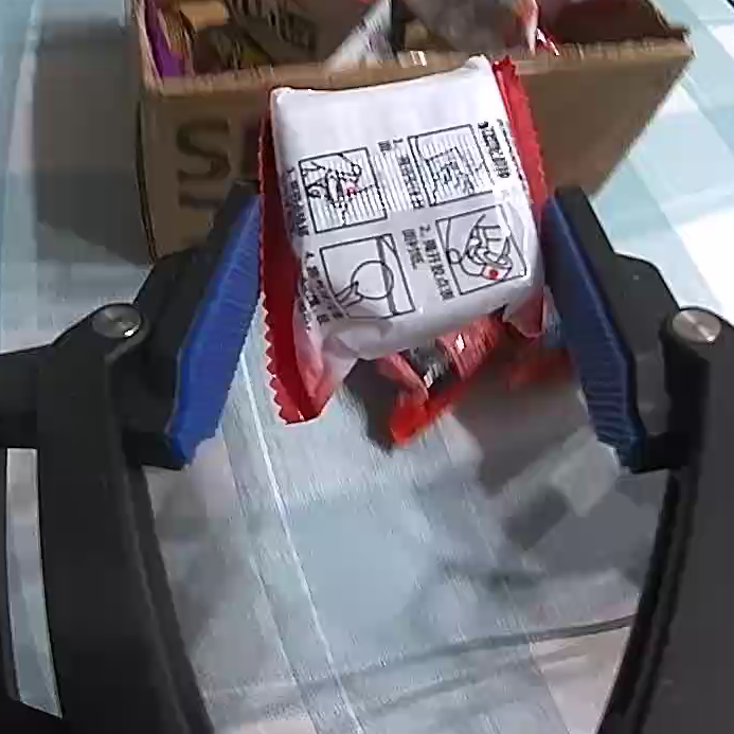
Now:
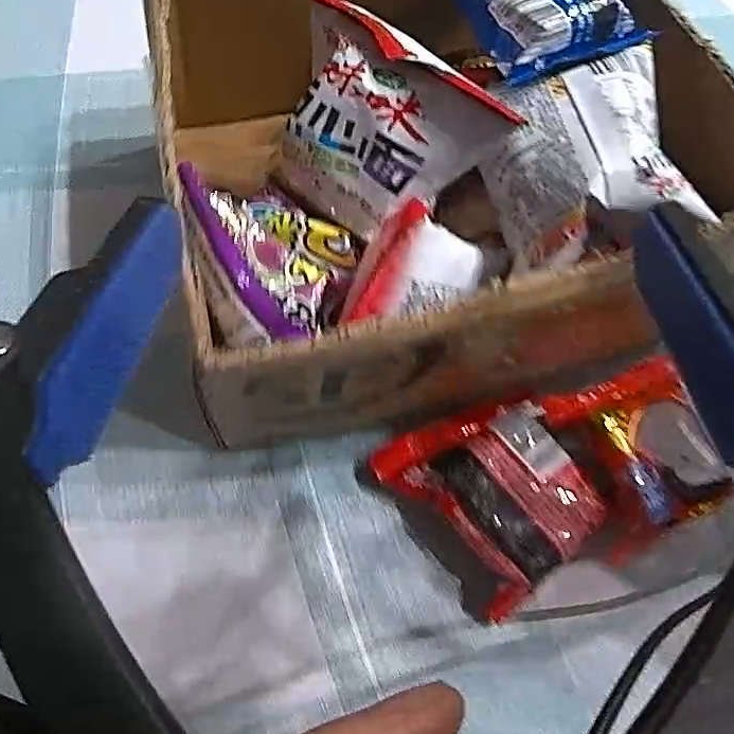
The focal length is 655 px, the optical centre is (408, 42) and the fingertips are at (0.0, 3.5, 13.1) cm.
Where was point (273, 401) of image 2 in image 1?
[201, 169]
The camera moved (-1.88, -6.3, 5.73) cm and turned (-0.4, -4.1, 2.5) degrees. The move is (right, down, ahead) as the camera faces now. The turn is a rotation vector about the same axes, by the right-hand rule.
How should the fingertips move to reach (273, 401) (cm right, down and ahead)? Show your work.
Match in image 1: (201, 169)
Lens distortion: too large to triangulate
Estimated depth ≈ 16.9 cm
Right of the camera ≈ -4.0 cm
Down from the camera ≈ 10.6 cm
From the fingertips = (right, down, depth) - fingertips = (-4.0, 10.6, 16.9) - (0.0, 3.5, 13.1) = (-4.0, 7.1, 3.8) cm
Is that point where the fingertips would close? no
